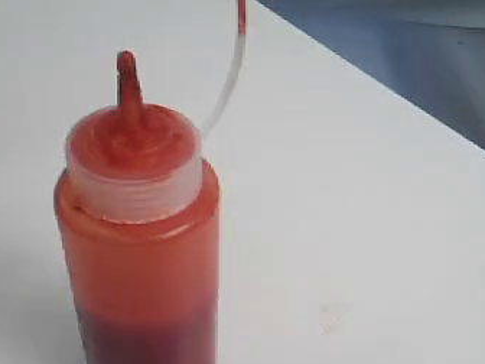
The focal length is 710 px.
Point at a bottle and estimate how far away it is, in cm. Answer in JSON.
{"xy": [136, 192], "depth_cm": 26.7}
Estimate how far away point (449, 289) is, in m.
0.487
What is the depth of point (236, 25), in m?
0.727
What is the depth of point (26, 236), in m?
0.517
